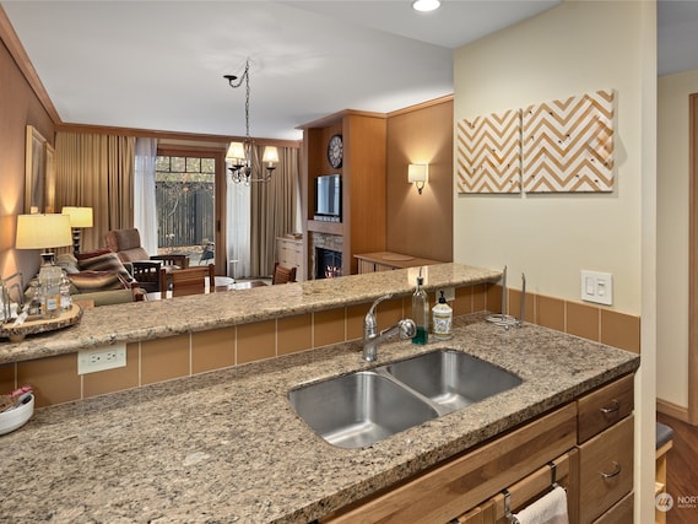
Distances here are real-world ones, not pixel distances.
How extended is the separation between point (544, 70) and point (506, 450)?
1.53 meters

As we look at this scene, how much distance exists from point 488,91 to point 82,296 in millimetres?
2680

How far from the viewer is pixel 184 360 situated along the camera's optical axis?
51.7 inches

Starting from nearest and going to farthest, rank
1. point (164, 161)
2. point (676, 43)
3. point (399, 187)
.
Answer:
point (676, 43) → point (399, 187) → point (164, 161)

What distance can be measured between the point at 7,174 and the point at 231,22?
1907mm

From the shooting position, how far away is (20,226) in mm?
3096

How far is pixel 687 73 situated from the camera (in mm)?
2853

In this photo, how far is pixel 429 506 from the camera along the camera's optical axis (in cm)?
99

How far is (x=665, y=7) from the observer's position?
2.03m

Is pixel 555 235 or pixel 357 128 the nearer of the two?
pixel 555 235

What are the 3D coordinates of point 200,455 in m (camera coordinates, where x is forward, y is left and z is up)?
(0.94, 0.32, -0.42)

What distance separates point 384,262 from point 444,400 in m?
3.05

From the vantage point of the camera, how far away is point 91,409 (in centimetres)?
113

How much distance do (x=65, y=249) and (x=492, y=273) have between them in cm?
635

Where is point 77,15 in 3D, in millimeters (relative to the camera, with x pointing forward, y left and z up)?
(2622, 1625, 1479)

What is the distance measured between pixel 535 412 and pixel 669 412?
2703 millimetres

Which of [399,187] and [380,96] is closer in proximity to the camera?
[380,96]

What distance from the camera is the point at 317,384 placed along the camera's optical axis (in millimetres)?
1334

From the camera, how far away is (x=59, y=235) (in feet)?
10.5

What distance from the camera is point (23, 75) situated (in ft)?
11.9

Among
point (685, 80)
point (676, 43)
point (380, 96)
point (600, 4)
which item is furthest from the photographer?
point (380, 96)

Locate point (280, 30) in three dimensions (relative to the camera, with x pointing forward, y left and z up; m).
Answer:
(2.78, 0.44, 1.48)

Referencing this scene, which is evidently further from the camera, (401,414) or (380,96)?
(380,96)
